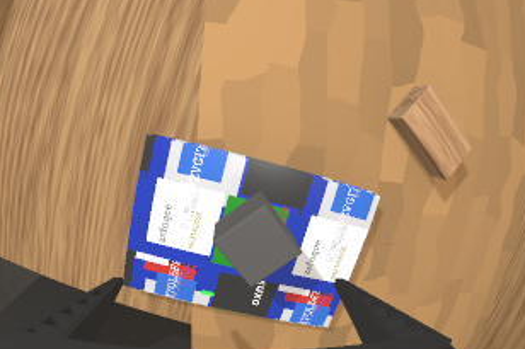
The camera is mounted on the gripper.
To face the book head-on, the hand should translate 1 cm left and 3 cm up.
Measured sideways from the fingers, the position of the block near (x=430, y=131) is 15 cm right.
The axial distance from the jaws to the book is 7 cm.
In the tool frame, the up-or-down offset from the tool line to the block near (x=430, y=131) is 8 cm up.
